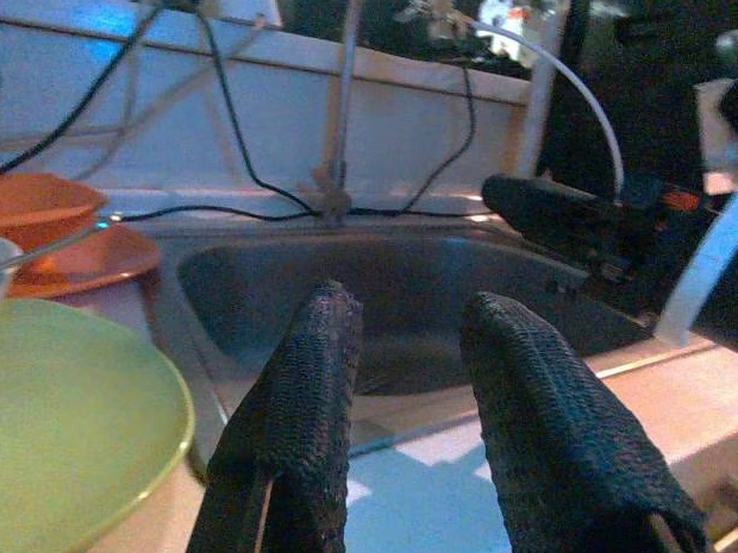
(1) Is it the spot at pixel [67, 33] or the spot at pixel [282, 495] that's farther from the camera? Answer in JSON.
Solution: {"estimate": "spot at pixel [67, 33]"}
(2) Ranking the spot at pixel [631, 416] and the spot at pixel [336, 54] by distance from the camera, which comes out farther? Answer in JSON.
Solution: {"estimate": "spot at pixel [336, 54]"}
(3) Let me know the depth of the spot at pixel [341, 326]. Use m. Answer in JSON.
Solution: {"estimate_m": 0.083}
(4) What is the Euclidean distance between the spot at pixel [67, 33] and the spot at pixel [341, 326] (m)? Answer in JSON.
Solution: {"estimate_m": 0.548}
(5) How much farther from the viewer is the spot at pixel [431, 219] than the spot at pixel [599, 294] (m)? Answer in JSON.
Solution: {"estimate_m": 0.541}
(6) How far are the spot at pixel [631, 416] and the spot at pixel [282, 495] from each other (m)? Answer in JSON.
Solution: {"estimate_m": 0.047}
